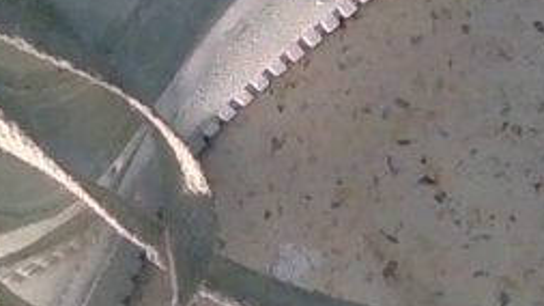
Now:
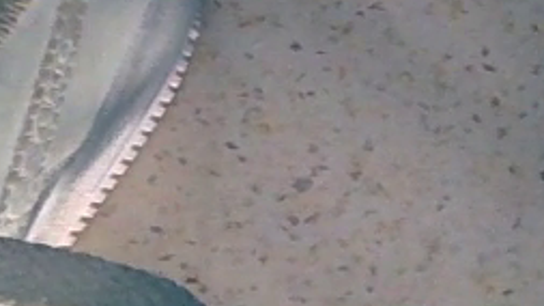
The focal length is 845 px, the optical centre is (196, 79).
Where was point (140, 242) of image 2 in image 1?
[377, 113]
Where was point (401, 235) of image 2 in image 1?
out of view
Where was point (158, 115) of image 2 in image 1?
out of view
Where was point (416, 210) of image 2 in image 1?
out of view
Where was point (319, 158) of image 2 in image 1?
out of view
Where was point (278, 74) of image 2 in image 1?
out of view
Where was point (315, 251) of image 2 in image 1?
out of view
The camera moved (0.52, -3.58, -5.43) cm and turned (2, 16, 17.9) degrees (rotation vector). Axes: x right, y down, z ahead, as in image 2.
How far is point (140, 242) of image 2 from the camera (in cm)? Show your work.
Same point in image 1: (377, 113)
Lens distortion: small
With the camera's turn undone = (377, 113) rotated by (-2, -16, -17.9) degrees = (148, 121)
Parallax in y = 121 - 242 = -121 px
Pixels from centre = 121 - 79 = 42 px
Depth = (focal length * move down - pixels from centre * move ahead) / parallax = (845 * (-3.58) - 42 * (-5.43)) / (-121) = (-3025.1 - (-228.06)) / (-121) = -2797.04 / (-121) = 23.1 cm
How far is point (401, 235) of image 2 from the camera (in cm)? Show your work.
Same point in image 1: out of view, so can't triangulate
Depth ~ 22.0 cm
